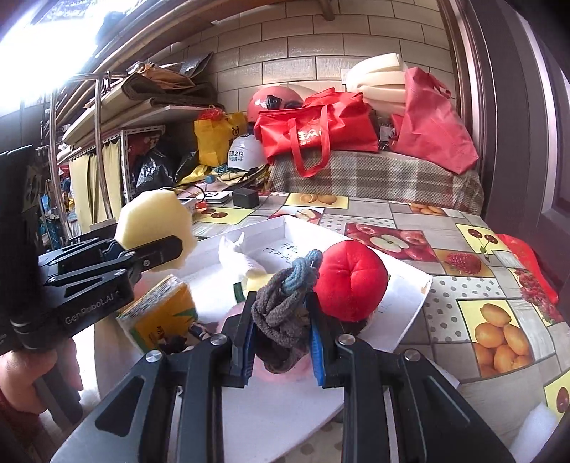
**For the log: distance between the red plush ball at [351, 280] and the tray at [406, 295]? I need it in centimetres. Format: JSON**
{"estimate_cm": 10}

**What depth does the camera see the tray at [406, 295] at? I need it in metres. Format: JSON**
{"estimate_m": 0.21}

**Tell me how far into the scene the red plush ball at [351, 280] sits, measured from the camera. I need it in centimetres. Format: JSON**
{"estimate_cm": 16}

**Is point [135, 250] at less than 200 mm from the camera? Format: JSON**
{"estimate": true}

